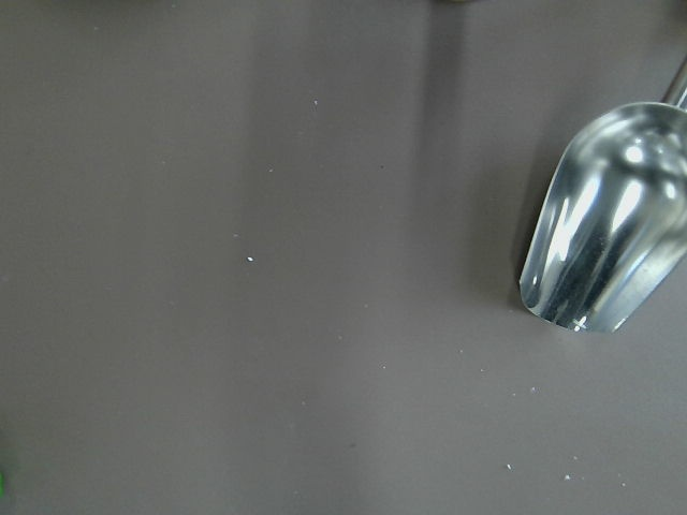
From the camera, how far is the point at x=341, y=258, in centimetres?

Estimated at 34.4 centimetres.

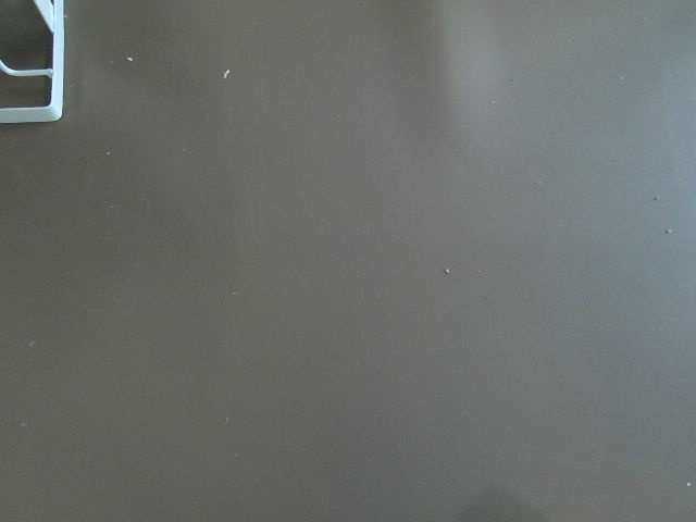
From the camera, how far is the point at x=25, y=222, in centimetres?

Estimated at 29.6 centimetres.

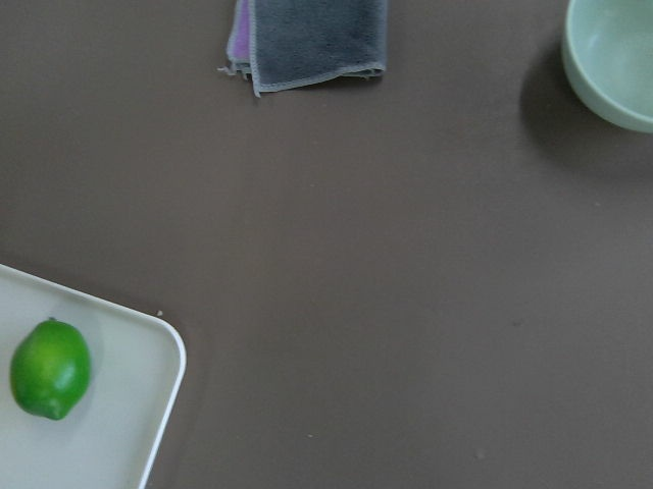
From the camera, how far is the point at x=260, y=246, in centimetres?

Estimated at 36.7 centimetres.

